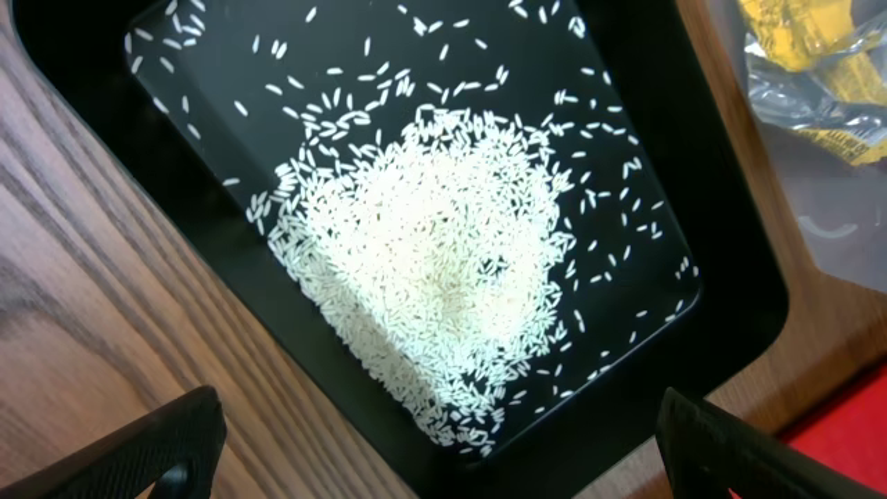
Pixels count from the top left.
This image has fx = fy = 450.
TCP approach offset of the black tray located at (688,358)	4.2 inches
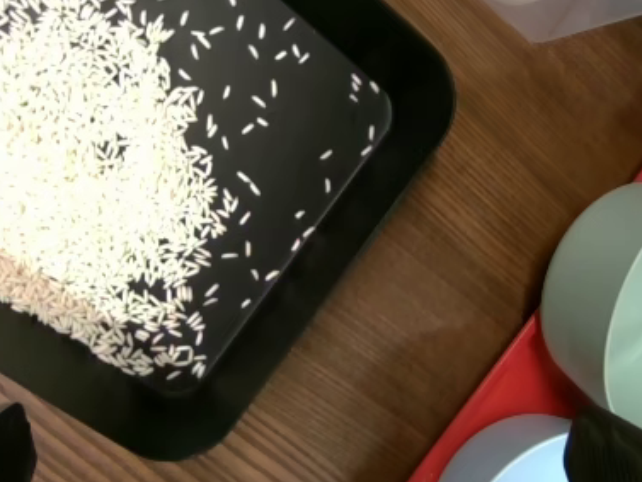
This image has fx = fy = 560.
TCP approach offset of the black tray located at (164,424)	3.7 inches
